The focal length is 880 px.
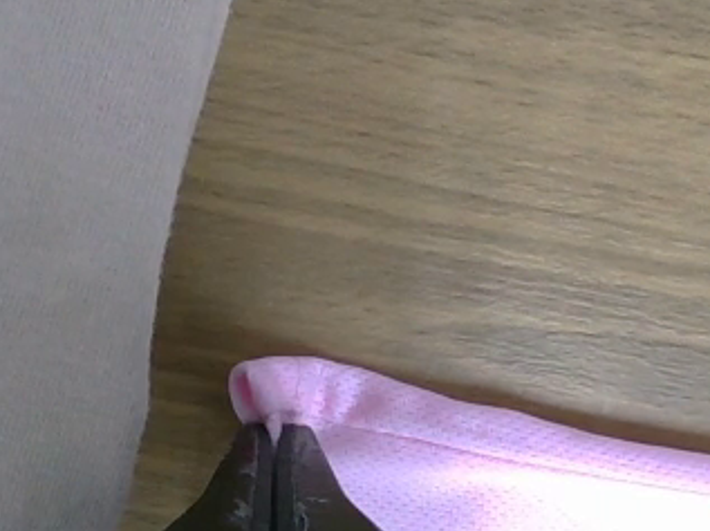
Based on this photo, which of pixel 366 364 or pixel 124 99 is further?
pixel 366 364

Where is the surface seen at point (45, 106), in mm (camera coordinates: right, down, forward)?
(-38, -20, 107)

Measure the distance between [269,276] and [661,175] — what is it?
0.069 meters

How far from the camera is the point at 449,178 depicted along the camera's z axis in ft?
0.495

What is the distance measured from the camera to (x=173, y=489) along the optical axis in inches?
6.03

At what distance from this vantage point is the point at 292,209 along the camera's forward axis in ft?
0.486

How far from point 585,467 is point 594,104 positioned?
6.3 centimetres

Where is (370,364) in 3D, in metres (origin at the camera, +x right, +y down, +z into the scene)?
(0.003, 0.017, 0.154)

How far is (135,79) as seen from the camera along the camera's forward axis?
10.8 centimetres

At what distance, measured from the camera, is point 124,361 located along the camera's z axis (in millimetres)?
112

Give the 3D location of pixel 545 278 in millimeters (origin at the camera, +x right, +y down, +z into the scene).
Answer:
(33, 2, 156)

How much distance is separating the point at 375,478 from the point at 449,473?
0.013m

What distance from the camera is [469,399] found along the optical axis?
0.158m

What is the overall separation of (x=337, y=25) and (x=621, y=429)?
0.087 meters

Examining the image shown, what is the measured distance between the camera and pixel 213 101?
144mm

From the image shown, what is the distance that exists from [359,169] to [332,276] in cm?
1.9

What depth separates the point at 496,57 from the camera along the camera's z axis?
149 millimetres

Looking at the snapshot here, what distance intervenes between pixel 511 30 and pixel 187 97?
63 millimetres

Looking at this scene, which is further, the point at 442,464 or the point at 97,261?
the point at 442,464

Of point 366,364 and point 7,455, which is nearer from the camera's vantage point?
point 7,455

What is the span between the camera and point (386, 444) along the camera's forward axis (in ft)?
0.505
